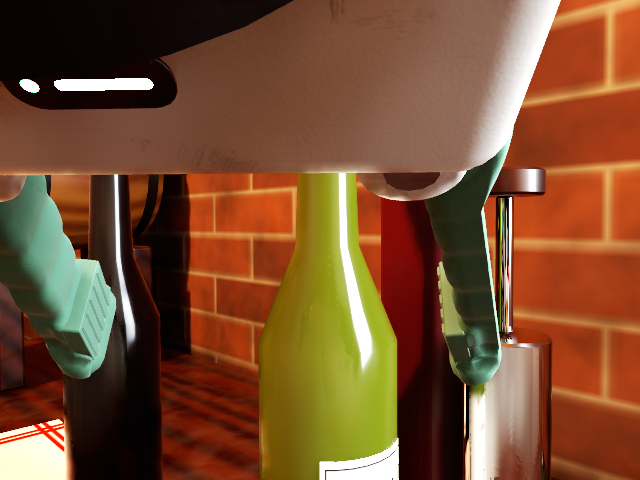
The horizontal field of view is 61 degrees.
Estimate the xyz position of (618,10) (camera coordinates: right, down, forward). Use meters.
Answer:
(0.281, -0.216, 0.512)

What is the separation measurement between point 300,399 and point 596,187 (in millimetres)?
411

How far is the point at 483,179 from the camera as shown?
0.09 meters

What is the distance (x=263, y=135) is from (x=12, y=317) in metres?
0.93

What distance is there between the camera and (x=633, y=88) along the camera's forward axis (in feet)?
1.66

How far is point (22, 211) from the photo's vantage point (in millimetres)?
120

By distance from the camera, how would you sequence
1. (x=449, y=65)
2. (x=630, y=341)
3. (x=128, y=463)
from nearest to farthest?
(x=449, y=65) < (x=128, y=463) < (x=630, y=341)

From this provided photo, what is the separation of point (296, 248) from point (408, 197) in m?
0.19

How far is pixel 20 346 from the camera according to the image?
0.86m

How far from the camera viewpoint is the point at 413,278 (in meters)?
0.34

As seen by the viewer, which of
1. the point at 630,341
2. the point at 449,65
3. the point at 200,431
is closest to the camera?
the point at 449,65

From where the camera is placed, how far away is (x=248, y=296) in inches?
37.49

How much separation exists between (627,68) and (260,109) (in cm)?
55.4

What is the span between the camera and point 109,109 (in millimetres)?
63

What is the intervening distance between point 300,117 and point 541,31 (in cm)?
2.7

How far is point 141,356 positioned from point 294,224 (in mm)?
465

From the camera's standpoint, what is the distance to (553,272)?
0.56 meters

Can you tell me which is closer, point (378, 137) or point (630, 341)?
point (378, 137)

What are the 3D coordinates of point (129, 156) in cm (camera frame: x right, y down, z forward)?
(-2.5, -1.1, 7.1)

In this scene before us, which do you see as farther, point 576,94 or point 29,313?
point 576,94

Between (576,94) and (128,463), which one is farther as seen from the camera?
(576,94)

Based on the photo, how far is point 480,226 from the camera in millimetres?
108

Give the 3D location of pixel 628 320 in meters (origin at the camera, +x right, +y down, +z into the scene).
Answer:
(0.292, 0.076, 0.514)
